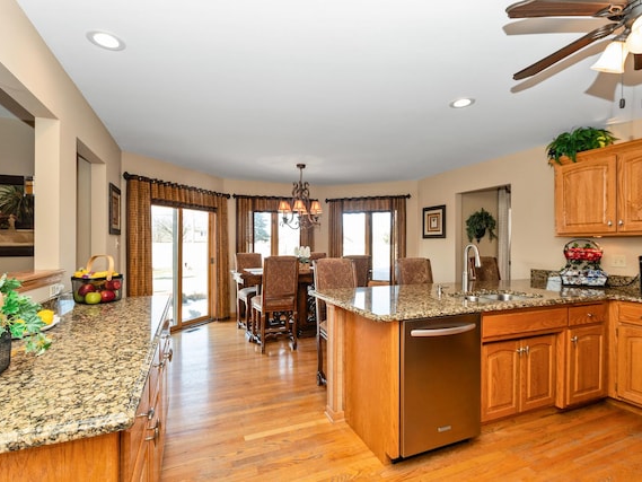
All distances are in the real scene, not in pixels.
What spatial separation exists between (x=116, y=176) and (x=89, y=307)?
235 cm

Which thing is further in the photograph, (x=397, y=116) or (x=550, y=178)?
(x=550, y=178)

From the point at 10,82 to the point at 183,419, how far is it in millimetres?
2266

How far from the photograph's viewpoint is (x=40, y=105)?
184 centimetres

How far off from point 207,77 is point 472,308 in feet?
7.53

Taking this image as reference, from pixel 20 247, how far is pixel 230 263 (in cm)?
316

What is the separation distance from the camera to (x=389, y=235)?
20.1 feet

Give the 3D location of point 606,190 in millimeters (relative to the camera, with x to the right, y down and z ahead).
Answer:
(2467, -438, 2890)

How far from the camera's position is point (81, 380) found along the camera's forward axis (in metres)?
0.94

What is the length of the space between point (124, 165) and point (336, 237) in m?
3.65

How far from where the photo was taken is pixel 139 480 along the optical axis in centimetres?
105

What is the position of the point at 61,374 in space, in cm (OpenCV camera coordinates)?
(-78, 40, 98)

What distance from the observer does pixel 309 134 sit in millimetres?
3431

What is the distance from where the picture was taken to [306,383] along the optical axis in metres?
3.02

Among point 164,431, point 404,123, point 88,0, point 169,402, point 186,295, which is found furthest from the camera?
point 186,295

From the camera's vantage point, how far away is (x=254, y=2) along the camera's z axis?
1.54 metres

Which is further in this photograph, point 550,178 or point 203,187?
point 203,187

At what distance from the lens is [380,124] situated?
125 inches

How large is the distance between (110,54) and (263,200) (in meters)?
4.01

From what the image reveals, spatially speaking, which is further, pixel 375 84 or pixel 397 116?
pixel 397 116

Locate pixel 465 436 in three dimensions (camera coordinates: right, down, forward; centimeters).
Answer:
(88, 119, 203)

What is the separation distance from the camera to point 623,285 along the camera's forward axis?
3.05 meters

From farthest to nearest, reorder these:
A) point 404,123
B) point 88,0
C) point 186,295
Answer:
point 186,295 → point 404,123 → point 88,0
